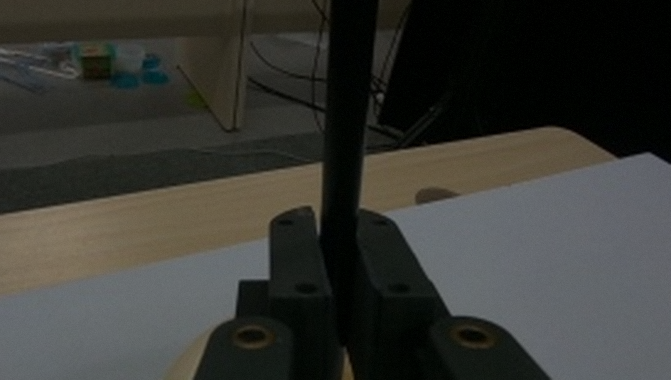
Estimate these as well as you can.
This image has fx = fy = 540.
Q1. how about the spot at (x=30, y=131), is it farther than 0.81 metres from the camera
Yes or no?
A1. Yes

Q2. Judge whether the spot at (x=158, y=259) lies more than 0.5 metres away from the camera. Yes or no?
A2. No

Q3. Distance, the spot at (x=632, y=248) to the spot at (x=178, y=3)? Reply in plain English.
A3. Close to 1.31 metres.

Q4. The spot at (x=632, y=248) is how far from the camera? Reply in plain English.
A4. Looks like 0.42 metres.

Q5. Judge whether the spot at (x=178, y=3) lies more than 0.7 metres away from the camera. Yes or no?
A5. Yes

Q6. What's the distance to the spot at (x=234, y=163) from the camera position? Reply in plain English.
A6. Estimated at 1.59 metres.

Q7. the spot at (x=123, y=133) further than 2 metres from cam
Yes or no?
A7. No

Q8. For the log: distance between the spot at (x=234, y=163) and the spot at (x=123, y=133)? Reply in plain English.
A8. The distance is about 0.37 metres.

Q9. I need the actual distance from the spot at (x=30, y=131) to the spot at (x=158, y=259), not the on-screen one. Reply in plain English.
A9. Roughly 1.45 metres.

